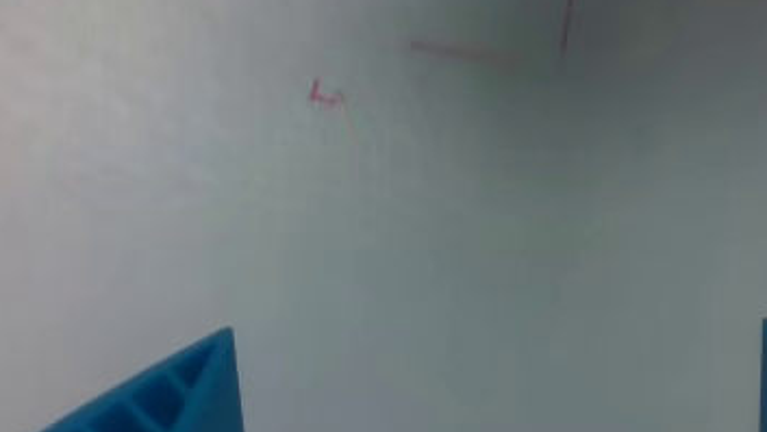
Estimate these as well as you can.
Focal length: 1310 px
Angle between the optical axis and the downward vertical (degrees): 19°
